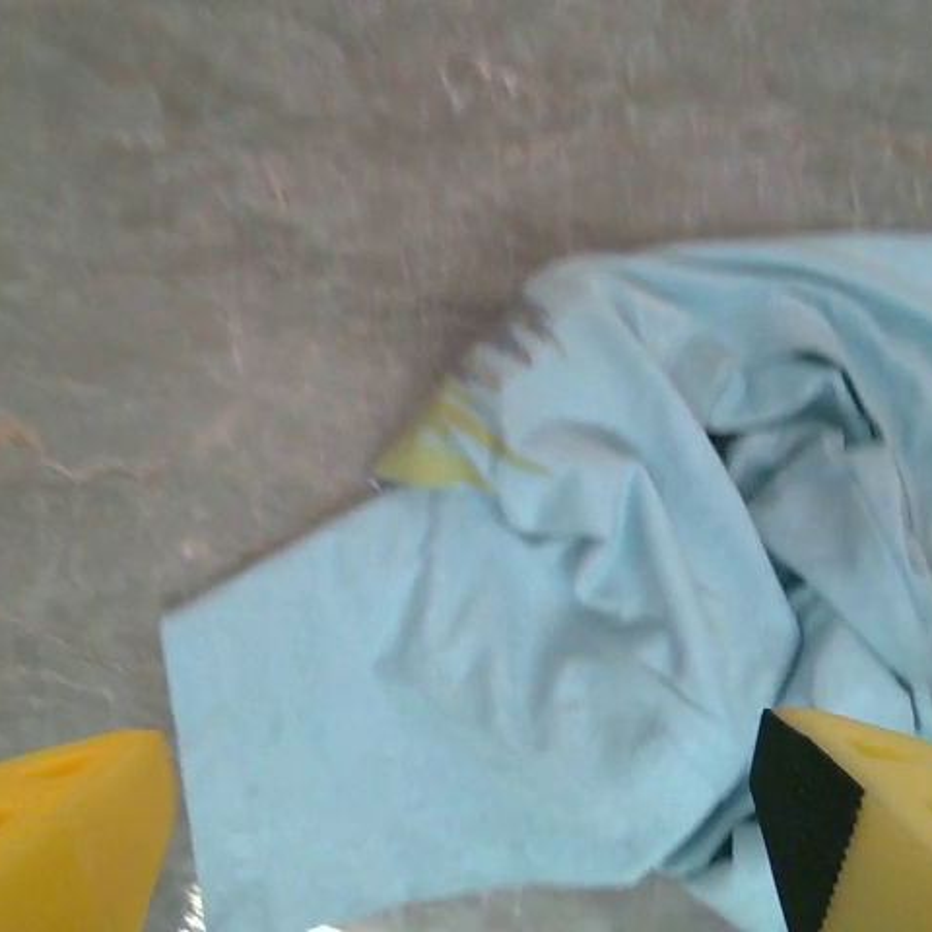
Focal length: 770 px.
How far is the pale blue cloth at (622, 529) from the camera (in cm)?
27.8
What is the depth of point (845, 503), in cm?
25.3
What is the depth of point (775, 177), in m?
0.34
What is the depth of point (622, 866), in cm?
26.0
